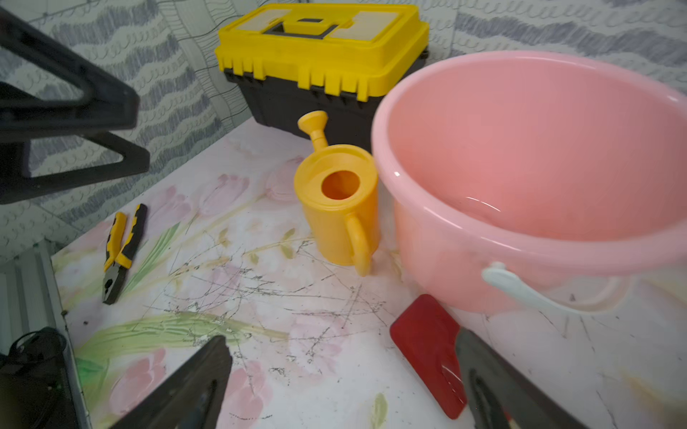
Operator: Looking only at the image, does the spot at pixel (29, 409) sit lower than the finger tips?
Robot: yes
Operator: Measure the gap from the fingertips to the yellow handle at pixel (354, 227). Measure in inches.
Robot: 5.8
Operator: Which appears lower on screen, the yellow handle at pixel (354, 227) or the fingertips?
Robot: the fingertips
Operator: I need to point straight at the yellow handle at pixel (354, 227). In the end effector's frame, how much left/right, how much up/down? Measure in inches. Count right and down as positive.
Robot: 0.5, 1.3
